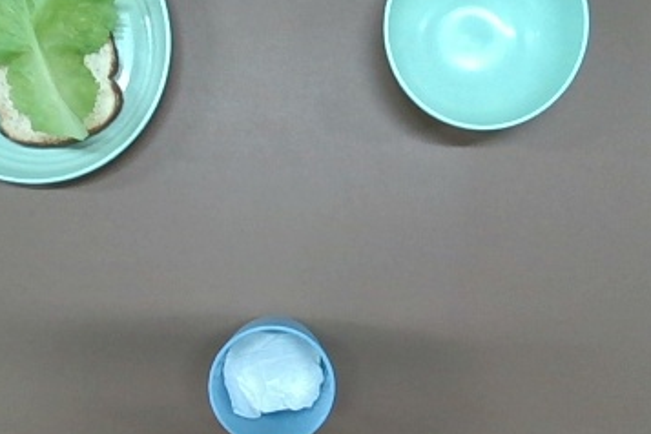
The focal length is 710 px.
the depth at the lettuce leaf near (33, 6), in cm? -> about 47.7 centimetres
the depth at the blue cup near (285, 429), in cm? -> about 47.8 centimetres
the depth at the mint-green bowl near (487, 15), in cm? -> about 49.8 centimetres
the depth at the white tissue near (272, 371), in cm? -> about 48.4 centimetres
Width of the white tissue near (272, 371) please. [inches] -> about 2.5 inches
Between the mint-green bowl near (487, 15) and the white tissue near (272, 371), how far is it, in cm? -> about 29.3 centimetres
